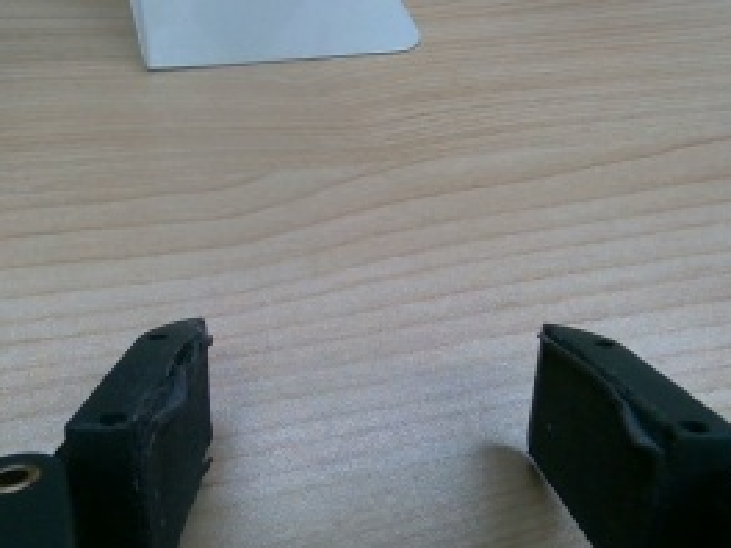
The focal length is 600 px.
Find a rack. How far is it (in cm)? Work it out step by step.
Pixel: (272, 31)
Opposite edges: (137, 34), (419, 34)
Size in pixels = 419 − 137 = 282 px
True size ≈ 8.6 cm
Distance = focal length × true size / size in pixels = 600 × 8.6 / 282 = 18.3 cm
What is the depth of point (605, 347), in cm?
8.5
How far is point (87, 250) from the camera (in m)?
0.132
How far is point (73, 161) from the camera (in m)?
0.148
